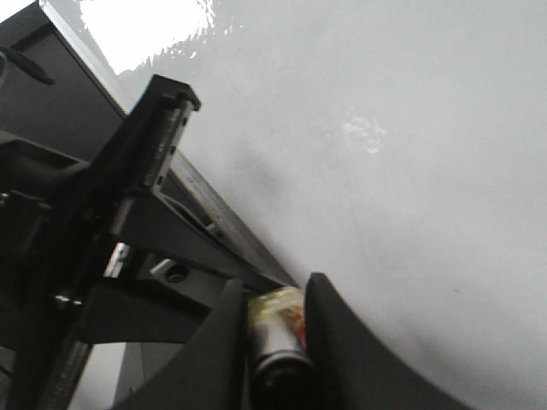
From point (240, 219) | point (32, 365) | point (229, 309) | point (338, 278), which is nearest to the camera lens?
point (229, 309)

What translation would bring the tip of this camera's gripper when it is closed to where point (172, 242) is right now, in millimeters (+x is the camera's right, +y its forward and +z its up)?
(-40, 38, 15)

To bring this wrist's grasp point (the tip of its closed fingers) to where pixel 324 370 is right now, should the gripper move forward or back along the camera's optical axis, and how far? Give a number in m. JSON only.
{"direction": "back", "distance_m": 0.038}

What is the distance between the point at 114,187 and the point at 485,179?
0.520 feet

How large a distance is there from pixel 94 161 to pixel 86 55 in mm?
447

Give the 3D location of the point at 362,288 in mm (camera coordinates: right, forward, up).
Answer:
(48, 235, -52)

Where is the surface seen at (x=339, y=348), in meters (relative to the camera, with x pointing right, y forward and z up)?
(0.011, 0.077, -0.028)

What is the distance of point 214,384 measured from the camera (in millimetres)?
66

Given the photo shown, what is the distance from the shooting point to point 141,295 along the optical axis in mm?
152

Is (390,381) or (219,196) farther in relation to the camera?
(219,196)

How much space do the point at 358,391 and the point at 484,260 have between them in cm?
14.9

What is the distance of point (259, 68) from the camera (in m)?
0.301

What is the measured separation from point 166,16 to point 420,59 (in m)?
0.274

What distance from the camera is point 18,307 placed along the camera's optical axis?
5.77 inches

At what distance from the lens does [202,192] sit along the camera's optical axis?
0.352 m

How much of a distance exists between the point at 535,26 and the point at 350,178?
110 millimetres

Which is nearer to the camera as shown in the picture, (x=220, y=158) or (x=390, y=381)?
(x=390, y=381)

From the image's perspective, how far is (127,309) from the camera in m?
0.152

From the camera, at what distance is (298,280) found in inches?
10.67

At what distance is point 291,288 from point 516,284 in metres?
0.111

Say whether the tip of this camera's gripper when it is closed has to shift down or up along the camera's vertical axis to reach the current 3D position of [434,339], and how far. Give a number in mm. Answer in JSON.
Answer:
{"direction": "down", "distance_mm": 38}

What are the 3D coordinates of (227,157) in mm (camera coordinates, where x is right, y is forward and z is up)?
(-39, 329, 30)

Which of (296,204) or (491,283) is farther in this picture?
(296,204)

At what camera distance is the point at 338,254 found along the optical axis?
0.247 m

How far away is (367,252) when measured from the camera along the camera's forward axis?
23.3 cm

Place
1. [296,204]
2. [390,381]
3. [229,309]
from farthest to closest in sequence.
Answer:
[296,204] → [229,309] → [390,381]

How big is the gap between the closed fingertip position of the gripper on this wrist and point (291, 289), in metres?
0.008
